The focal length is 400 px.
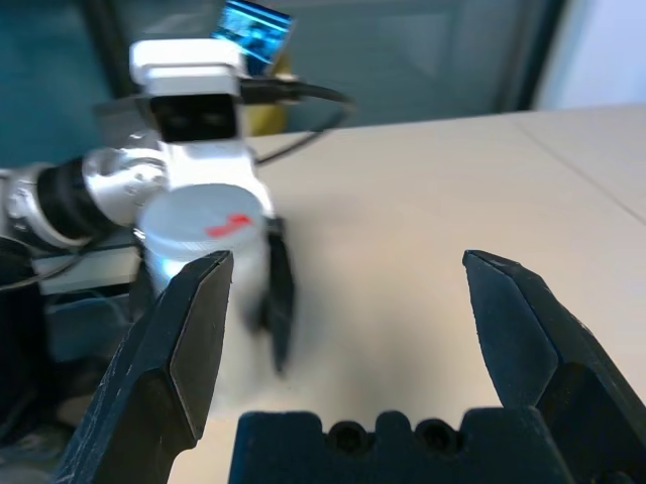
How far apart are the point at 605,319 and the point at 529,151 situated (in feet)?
1.152

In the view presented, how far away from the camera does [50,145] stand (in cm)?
105.9

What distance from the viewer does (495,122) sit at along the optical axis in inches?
28.59

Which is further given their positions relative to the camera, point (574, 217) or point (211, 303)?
point (574, 217)

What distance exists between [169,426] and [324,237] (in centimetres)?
39.9

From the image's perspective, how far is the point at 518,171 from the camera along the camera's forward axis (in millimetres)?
578

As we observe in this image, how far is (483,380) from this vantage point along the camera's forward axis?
1.052 feet

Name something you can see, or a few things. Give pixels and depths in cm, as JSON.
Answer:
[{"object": "bottle", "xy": [201, 237], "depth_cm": 15.6}]

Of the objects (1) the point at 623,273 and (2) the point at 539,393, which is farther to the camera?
(1) the point at 623,273

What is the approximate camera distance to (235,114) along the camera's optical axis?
7.32 inches

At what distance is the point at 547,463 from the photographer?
5.5cm

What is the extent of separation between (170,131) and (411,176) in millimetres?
445

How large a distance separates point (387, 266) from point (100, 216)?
0.278m

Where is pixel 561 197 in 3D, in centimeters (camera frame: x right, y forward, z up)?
(32.3, 52.2, 6.0)

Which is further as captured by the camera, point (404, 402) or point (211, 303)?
point (404, 402)

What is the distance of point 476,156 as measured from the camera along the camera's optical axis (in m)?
0.623

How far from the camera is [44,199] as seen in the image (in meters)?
0.266

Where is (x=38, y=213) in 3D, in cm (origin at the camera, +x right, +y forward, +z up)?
(-18.9, 26.7, 2.0)
